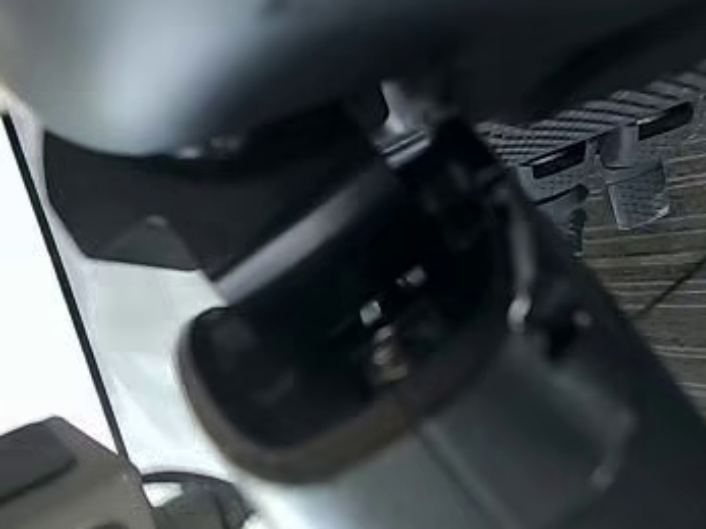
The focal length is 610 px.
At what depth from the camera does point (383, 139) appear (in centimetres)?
6.9

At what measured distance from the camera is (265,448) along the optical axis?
7.5cm

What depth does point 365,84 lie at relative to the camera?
2.58 inches

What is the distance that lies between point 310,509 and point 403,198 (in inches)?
1.54

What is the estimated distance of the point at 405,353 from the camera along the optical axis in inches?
2.81

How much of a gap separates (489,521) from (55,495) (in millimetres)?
102

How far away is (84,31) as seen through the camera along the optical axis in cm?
5.5

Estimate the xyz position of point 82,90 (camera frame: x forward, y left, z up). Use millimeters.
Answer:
(63, 28, 18)

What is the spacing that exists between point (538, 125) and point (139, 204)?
55 mm

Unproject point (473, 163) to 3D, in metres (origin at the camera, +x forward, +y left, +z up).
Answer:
(0.067, -0.013, 0.011)

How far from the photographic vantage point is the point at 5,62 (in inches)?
2.57

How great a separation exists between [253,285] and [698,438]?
0.050 metres

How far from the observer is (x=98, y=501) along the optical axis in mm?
135

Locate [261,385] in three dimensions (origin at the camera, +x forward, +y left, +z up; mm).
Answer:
(78, 11, -15)

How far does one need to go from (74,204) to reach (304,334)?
0.112 ft

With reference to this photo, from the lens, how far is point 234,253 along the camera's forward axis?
2.85 inches

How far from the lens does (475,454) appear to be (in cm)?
6.7
